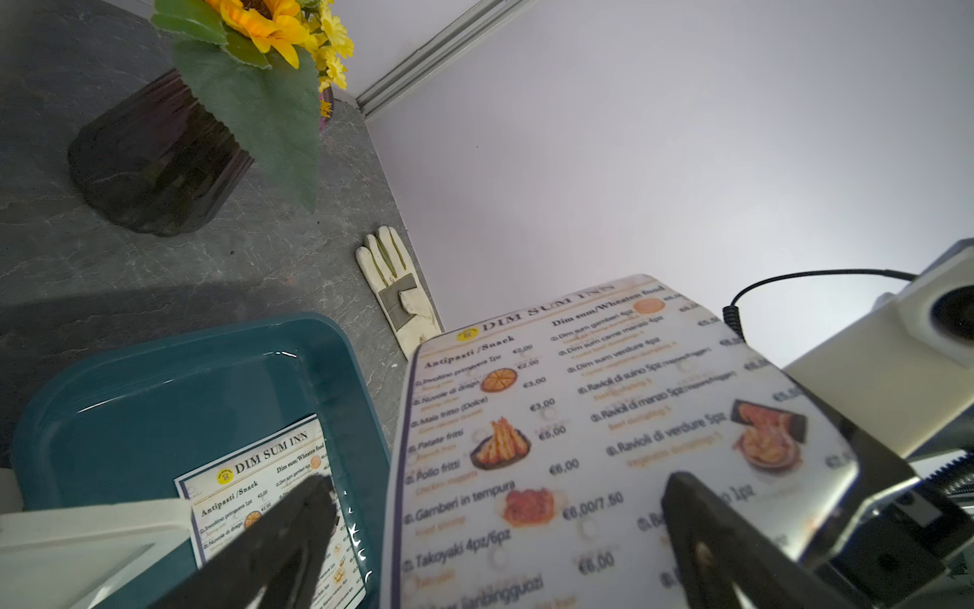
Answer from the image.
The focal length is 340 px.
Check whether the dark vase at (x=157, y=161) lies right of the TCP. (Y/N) N.
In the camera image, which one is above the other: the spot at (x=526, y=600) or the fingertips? The fingertips.
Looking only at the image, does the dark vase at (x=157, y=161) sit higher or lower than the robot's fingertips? Higher.
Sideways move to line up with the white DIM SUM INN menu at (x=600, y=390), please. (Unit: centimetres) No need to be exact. Right by 4 centimetres.
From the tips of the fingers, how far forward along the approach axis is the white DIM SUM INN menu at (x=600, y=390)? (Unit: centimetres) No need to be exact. 4 centimetres.
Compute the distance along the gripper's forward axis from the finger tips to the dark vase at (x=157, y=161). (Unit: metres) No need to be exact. 0.24 metres.
